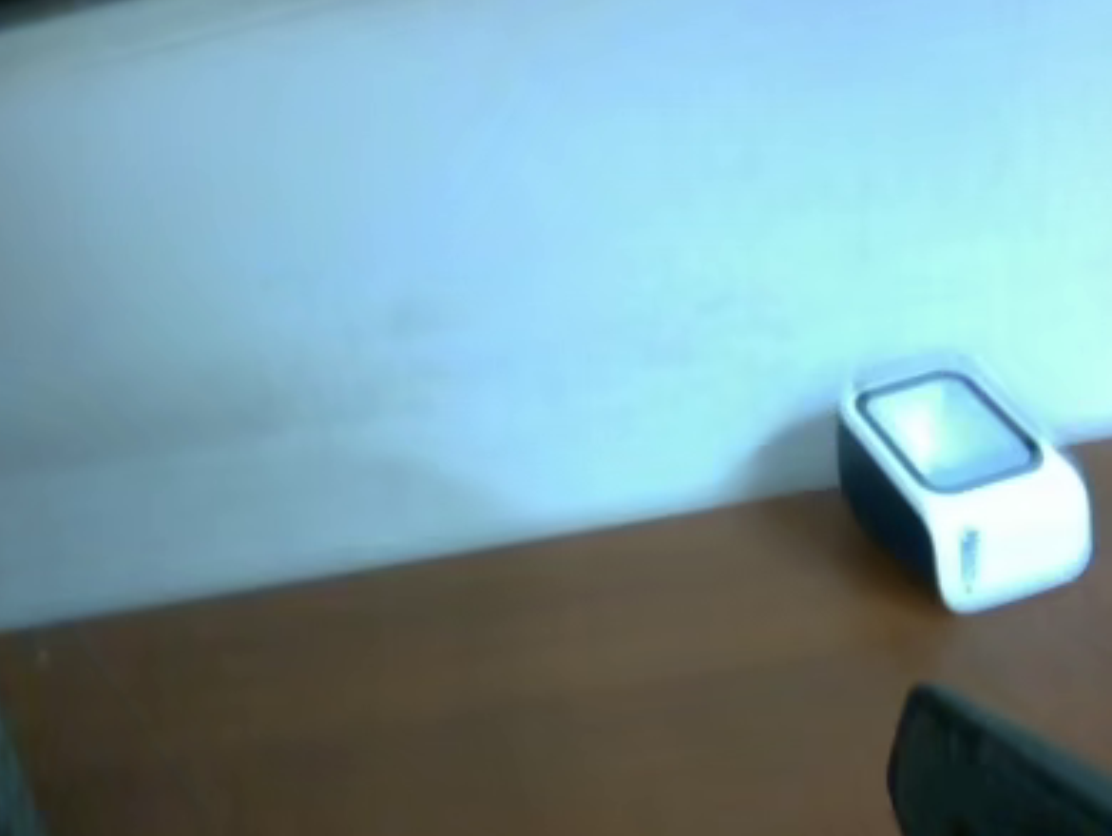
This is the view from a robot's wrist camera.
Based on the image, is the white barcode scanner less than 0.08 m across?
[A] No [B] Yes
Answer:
A
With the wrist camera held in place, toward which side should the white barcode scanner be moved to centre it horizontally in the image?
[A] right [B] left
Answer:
B
